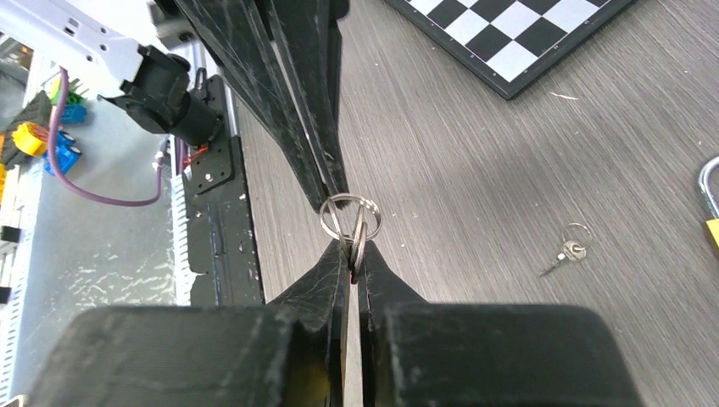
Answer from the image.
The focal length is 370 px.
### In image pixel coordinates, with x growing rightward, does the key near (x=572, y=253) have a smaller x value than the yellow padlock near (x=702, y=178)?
yes

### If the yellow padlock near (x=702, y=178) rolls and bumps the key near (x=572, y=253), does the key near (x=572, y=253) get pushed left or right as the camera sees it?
left

